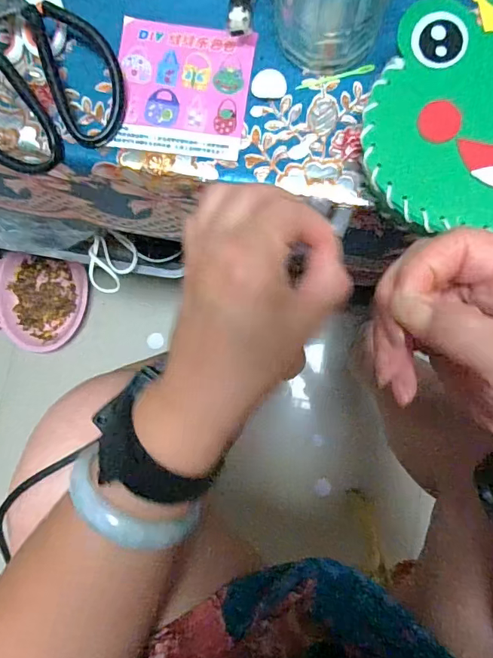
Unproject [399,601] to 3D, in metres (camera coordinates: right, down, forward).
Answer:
(0.122, 0.217, 0.356)

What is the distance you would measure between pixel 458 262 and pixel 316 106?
6.86 inches

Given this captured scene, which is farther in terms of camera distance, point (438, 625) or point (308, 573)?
point (308, 573)

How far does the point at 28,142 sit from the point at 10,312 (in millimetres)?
647

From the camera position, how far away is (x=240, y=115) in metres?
0.307

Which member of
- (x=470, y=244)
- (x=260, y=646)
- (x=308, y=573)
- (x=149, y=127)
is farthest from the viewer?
(x=308, y=573)

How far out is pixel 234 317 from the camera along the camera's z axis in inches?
7.38

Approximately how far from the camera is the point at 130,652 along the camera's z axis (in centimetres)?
24.5

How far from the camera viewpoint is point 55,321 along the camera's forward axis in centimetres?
86.8

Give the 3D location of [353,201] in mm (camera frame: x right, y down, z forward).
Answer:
(71, -86, 300)

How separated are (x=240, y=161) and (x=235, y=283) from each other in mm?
154

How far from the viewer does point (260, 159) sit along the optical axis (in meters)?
0.304

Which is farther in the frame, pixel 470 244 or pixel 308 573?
pixel 308 573

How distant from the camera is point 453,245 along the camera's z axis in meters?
0.188

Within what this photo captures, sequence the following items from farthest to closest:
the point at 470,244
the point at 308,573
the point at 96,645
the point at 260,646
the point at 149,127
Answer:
the point at 308,573 > the point at 260,646 > the point at 149,127 > the point at 96,645 > the point at 470,244

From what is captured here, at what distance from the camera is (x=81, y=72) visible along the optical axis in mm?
316

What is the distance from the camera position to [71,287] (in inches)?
34.42

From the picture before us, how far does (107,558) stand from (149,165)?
241 mm

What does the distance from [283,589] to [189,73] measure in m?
0.398

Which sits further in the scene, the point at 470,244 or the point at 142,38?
the point at 142,38

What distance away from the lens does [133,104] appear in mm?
309

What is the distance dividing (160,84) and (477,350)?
0.884ft

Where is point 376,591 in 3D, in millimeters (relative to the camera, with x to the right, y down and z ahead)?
(108, 217, 370)
